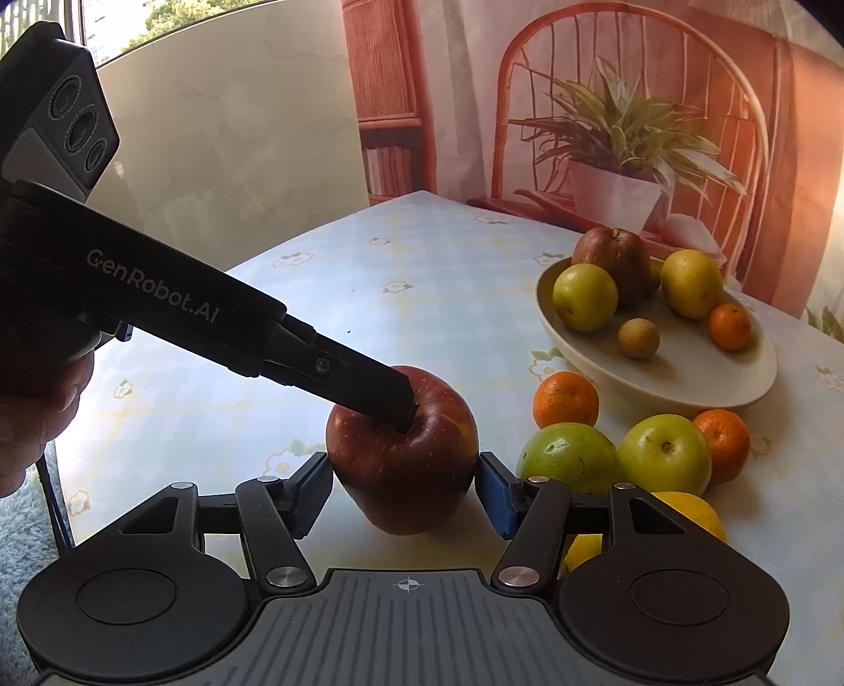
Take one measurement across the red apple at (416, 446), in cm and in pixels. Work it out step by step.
Real size ≈ 4.9 cm
Opposite edges: (347, 491), (470, 411)
Size in pixels = √((470 − 347)² + (491 − 411)²) = 147 px
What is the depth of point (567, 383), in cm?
18.5
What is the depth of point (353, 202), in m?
0.97
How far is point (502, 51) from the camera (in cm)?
42.2
